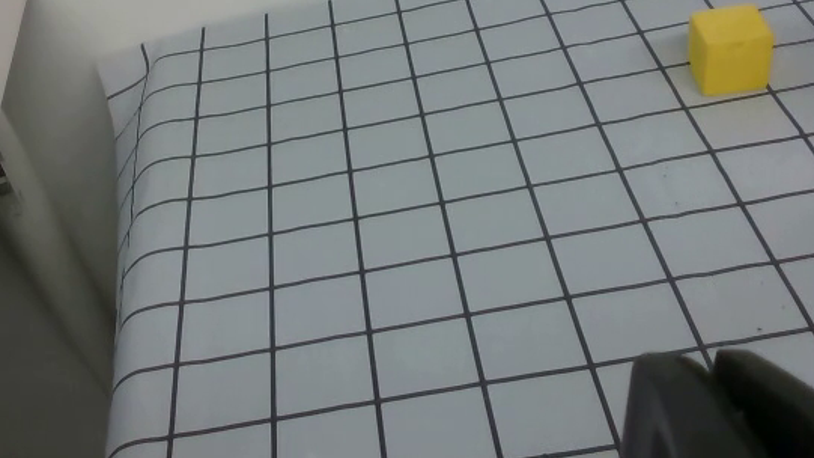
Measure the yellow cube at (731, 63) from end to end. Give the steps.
Actual span: about 5.1 cm
Endpoints: (731, 6), (731, 94)
Span in pixels = 94 - 6 = 88 px
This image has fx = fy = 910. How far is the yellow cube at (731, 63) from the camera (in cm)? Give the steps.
Distance = focal length * actual span / span in pixels = 910 * 5.1 / 88 = 52.7 cm
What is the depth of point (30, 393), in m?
0.907
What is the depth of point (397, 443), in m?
0.408
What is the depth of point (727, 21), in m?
0.534
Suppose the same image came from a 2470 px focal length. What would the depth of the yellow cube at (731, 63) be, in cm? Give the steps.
Distance = focal length * actual span / span in pixels = 2470 * 5.1 / 88 = 143.1 cm
